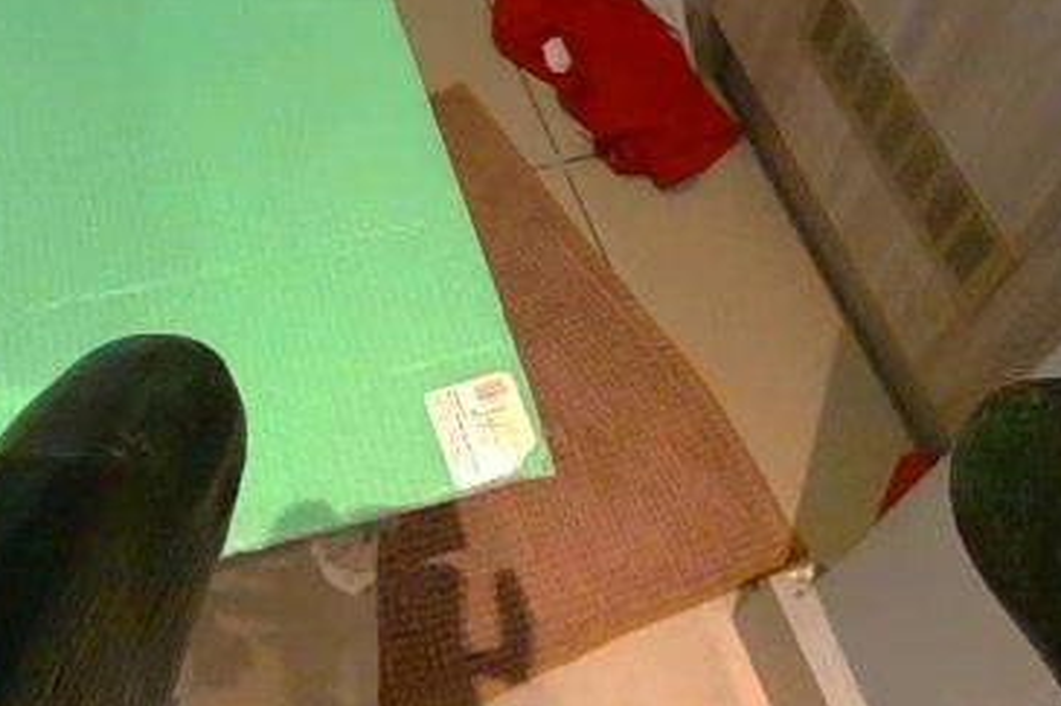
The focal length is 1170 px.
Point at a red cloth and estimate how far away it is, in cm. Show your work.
Position in the image: (629, 85)
Opposite edges: (568, 109), (661, 21)
Size in pixels = sqrt((661 - 568)^2 + (109 - 21)^2) = 128 px
Physical size ≈ 11.7 cm
Depth = focal length * physical size / size in pixels = 1170 * 11.7 / 128 = 106.9 cm
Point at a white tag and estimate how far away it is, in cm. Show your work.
Position in the image: (481, 425)
Opposite edges: (468, 382), (500, 479)
Size in pixels = sqrt((500 - 468)^2 + (479 - 382)^2) = 102 px
Physical size ≈ 2.7 cm
Depth = focal length * physical size / size in pixels = 1170 * 2.7 / 102 = 31.0 cm
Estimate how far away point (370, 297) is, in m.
0.318
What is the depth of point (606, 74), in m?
1.040
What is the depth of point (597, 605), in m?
0.871
